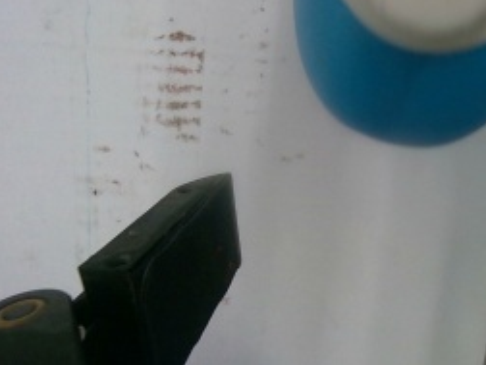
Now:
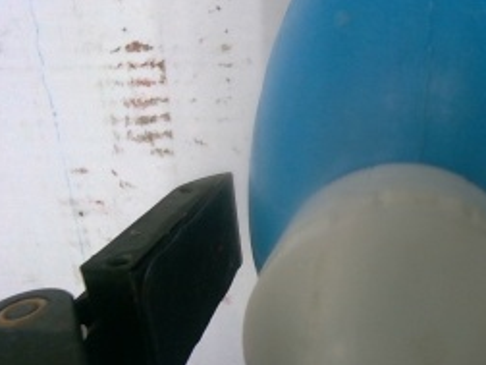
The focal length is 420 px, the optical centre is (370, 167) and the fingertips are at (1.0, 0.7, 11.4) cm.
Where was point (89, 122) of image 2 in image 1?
[121, 103]
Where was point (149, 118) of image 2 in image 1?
[180, 104]
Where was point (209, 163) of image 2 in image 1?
[231, 152]
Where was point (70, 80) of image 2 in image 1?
[110, 61]
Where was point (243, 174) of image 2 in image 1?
[263, 167]
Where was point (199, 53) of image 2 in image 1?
[238, 47]
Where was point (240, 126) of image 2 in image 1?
[266, 119]
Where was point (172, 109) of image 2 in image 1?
[204, 97]
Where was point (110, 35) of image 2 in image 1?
[157, 24]
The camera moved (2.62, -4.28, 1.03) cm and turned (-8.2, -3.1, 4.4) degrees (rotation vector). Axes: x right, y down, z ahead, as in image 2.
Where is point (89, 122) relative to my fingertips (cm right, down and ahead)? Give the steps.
Same point in image 1: (121, 103)
Lens distortion: small
Without the rotation = (121, 103) rotated by (8.2, 3.1, -4.4) degrees = (138, 61)
Shift in y = 61 - 122 = -61 px
Pixels from centre = 61 - 167 = -106 px
Depth = (focal length × move down - pixels from centre × move ahead) / shift = (420 × (-4.28) - (-106) × 1.03) / (-61) = (-1797.6 - (-109.18)) / (-61) = -1688.42 / (-61) = 27.7 cm
Right of the camera ≈ -18.7 cm
Down from the camera ≈ -3.0 cm
From the fingertips = (right, down, depth) - fingertips = (-18.7, -3.0, 27.7) - (1.0, 0.7, 11.4) = (-19.7, -3.7, 16.3) cm
If I closed now, would that point be between the fingertips? no
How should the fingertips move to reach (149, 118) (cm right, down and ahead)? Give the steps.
Same point in image 1: (180, 104)
Lens distortion: small
Without the rotation = (180, 104) rotated by (8.2, 3.1, -4.4) degrees = (195, 57)
Shift in y = 57 - 118 = -61 px
Pixels from centre = 57 - 167 = -110 px
Depth = (focal length × move down - pixels from centre × move ahead) / shift = (420 × (-4.28) - (-110) × 1.03) / (-61) = (-1797.6 - (-113.3)) / (-61) = -1684.3 / (-61) = 27.6 cm
Right of the camera = (x - centre x) × depth / focal length = (149 - 370) × 27.6 / 420 = -14.5 cm
Down from the camera = (y - centre y) × depth / focal length = (118 - 167) × 27.6 / 420 = -3.2 cm
From the fingertips = (right, down, depth) - fingertips = (-14.5, -3.2, 27.6) - (1.0, 0.7, 11.4) = (-15.5, -3.9, 16.2) cm
If I closed now, would that point be between the fingertips? no
